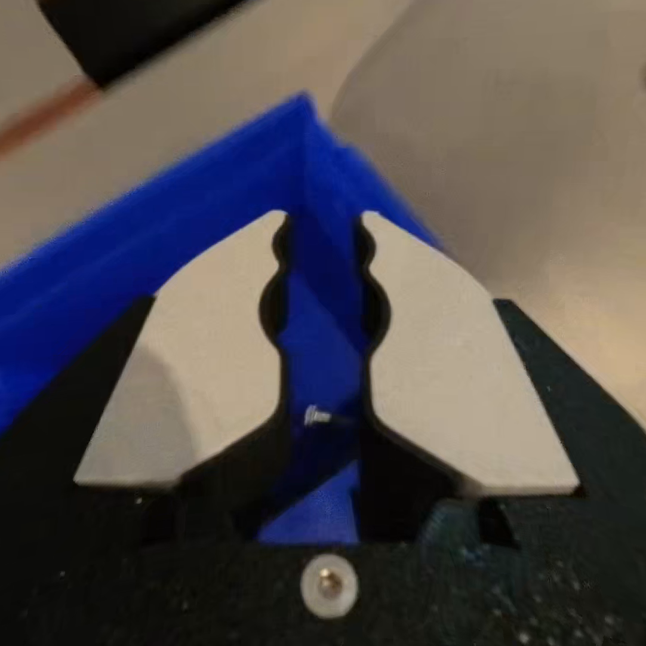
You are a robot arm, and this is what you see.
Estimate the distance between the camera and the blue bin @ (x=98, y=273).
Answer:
about 23.6 cm
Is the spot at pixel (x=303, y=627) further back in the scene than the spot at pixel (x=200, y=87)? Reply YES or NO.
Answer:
NO
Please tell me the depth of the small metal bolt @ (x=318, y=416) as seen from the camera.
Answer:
about 28.5 cm
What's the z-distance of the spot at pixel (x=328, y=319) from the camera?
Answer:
about 29.6 cm
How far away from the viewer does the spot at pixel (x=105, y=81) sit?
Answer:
about 33.4 cm
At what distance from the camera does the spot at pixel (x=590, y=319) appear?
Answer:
about 29.0 cm
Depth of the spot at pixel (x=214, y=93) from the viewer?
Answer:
about 32.1 cm
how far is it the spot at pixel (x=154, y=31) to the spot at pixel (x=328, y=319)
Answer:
about 25.2 cm
